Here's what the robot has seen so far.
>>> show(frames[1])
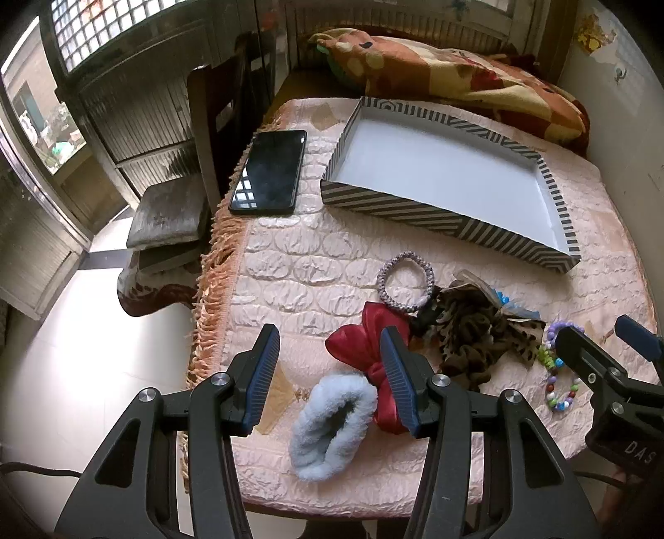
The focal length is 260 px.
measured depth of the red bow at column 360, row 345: 17.5 centimeters
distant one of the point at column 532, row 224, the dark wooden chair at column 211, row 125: the dark wooden chair at column 211, row 125
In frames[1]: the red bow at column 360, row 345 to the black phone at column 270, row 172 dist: 22.3 centimeters
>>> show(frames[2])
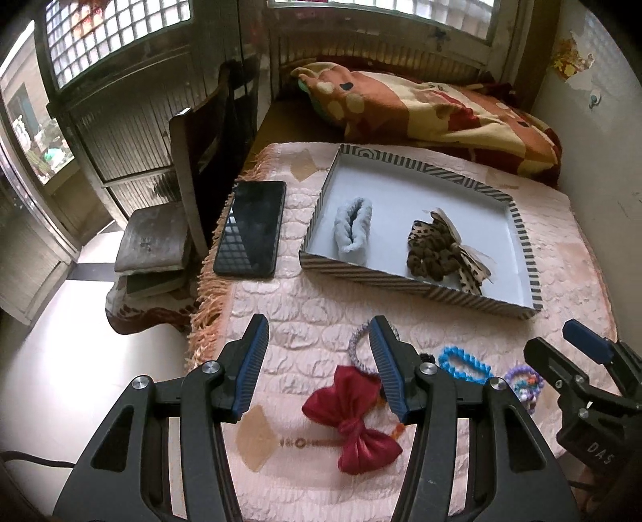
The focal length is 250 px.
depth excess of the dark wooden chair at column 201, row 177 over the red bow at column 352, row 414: 21.2 centimeters
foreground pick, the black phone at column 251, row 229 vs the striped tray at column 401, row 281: the striped tray
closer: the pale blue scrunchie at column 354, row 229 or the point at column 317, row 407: the point at column 317, row 407
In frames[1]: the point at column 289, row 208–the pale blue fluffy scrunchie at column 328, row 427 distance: 20.7 centimeters
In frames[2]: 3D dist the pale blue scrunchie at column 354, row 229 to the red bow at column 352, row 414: 18.5 centimeters
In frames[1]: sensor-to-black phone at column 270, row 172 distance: 28.5 centimeters
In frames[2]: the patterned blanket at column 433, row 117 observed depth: 35.4 centimeters
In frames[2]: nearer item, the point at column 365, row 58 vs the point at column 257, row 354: the point at column 257, row 354
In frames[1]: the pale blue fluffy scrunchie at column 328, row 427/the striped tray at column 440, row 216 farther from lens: the striped tray
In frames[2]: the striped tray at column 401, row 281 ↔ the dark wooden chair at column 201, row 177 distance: 37.7 centimeters
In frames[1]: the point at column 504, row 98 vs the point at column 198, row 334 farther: the point at column 504, row 98
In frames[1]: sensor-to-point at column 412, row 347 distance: 19.5 centimeters
